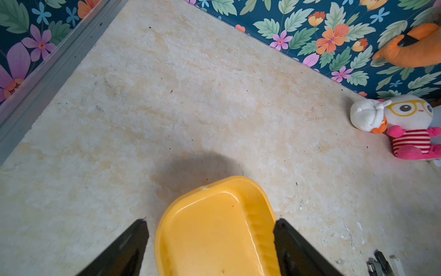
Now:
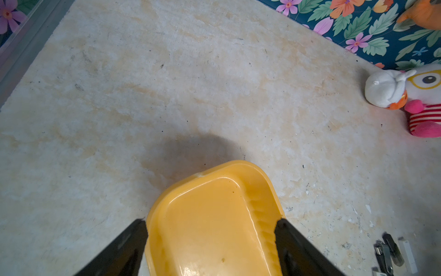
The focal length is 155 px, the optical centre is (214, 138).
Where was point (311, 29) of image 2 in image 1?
[301, 62]
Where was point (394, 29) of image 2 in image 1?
[371, 64]
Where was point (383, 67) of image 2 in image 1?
[366, 95]
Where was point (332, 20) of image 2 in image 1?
[318, 55]
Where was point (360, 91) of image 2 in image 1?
[346, 116]
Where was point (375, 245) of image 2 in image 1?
[368, 263]
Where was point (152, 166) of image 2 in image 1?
[160, 180]
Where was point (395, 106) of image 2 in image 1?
[377, 130]
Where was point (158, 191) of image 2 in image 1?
[164, 203]
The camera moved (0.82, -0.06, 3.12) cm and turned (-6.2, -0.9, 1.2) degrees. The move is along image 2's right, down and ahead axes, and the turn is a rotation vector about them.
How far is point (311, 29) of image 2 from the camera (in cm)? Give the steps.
Same point in image 1: (301, 62)
Lens distortion: small, but non-square pixels can throw off triangulation
Estimated depth ≈ 44.5 cm
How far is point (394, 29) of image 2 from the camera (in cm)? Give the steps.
Same point in image 1: (371, 64)
Lens distortion: small, but non-square pixels can throw off triangulation
Estimated depth ≈ 40.7 cm
